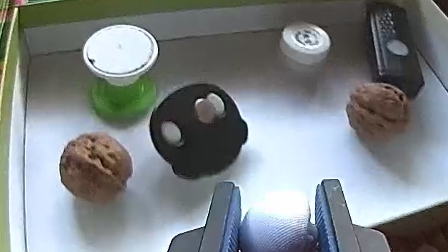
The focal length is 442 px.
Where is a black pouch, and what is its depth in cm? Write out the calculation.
Position in the image: (199, 129)
Endpoints: (172, 92), (224, 169)
Size in pixels = sqrt((224 - 172)^2 + (169 - 92)^2) = 93 px
Real size: about 4.0 cm
Depth = focal length * real size / size in pixels = 442 * 4.0 / 93 = 19.0 cm
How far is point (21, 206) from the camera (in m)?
0.154
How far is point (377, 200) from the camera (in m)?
0.196
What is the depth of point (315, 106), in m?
0.229
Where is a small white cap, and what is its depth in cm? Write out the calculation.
Position in the image: (303, 43)
Endpoints: (280, 44), (330, 44)
Size in pixels = 330 - 280 = 50 px
Real size: about 2.8 cm
Depth = focal length * real size / size in pixels = 442 * 2.8 / 50 = 24.8 cm
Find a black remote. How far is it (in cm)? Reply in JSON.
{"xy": [391, 50], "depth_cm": 23.8}
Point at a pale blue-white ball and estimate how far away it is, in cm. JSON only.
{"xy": [277, 236], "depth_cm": 10.4}
